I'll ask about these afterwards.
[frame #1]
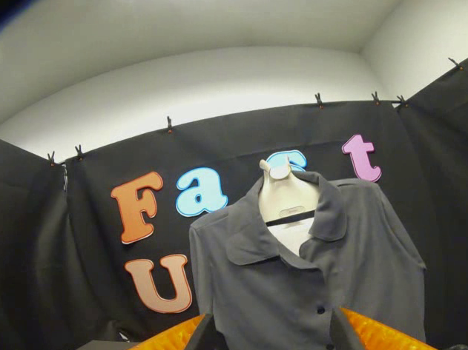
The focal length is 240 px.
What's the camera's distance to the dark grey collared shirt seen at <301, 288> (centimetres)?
36.4 centimetres
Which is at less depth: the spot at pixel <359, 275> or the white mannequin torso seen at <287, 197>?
The spot at pixel <359, 275>
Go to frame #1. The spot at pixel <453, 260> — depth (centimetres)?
79.8 centimetres
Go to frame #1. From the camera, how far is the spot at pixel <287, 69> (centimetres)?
157.2 centimetres
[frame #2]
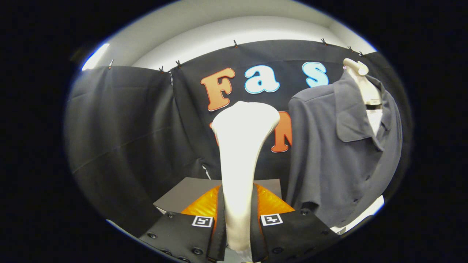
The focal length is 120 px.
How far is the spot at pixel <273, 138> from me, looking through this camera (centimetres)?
79.5 centimetres
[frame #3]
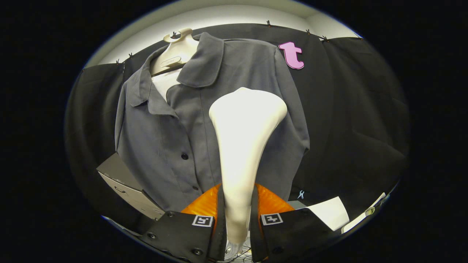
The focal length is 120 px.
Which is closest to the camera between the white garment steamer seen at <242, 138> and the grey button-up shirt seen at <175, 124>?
The white garment steamer
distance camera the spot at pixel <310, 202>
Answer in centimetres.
99.8 centimetres
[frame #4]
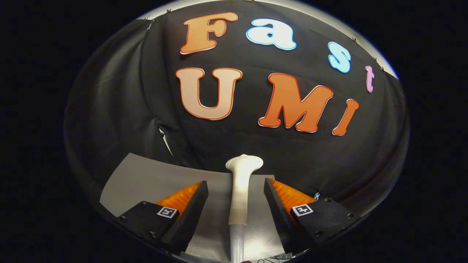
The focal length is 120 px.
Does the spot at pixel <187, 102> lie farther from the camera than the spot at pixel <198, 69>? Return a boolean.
True
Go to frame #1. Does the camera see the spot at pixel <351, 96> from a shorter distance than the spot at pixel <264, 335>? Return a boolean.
False
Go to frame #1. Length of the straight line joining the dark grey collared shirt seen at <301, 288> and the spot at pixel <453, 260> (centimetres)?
113.0 centimetres
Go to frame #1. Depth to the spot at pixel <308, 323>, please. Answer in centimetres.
33.4 centimetres
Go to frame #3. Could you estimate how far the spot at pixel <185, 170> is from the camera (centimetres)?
21.8 centimetres
